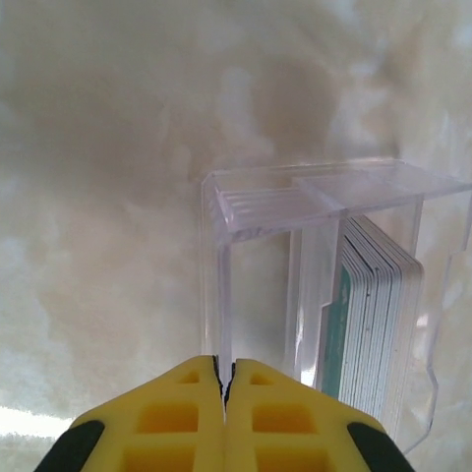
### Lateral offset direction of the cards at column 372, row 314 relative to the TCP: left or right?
right

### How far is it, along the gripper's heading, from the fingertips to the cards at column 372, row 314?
about 1.5 inches

